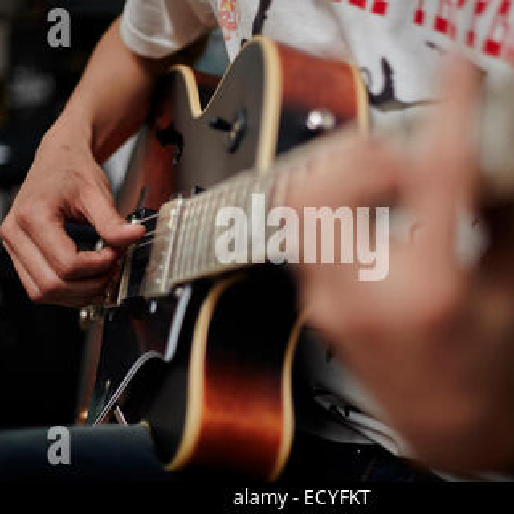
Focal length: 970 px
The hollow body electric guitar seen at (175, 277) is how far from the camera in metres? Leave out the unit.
0.645
